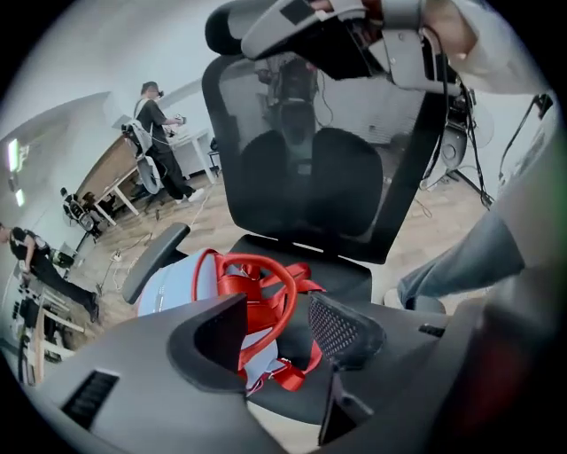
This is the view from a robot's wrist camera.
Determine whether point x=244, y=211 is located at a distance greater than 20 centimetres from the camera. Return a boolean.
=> True
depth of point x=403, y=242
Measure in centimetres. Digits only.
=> 93.2
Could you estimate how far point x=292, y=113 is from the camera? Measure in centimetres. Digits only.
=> 20.7
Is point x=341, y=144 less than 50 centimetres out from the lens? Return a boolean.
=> True
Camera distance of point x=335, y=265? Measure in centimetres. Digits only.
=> 39.3
